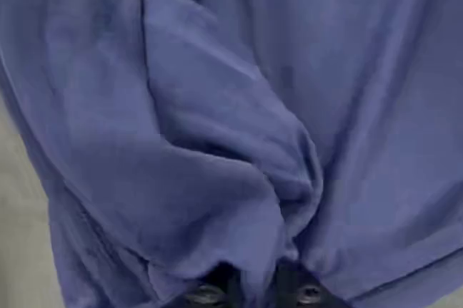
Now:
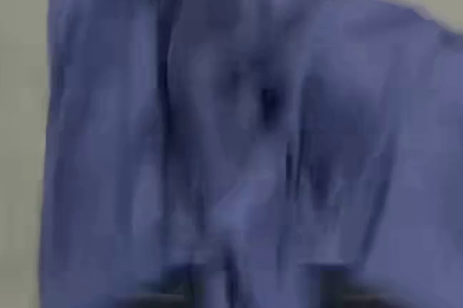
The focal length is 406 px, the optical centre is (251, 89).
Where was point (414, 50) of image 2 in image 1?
out of view
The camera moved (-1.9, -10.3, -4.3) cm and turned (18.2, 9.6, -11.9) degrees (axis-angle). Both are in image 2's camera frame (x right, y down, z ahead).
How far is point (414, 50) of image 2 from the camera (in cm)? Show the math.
Match in image 1: out of view, so can't triangulate
Depth by eye ≈ 34.6 cm
